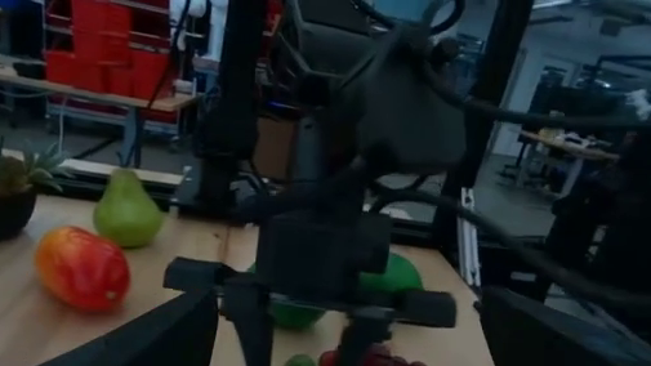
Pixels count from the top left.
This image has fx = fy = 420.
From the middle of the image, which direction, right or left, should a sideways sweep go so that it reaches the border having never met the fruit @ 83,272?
right
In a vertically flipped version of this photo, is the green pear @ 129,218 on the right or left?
left
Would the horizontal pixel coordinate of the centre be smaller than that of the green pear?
no
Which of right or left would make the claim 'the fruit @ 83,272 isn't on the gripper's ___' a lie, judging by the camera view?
left
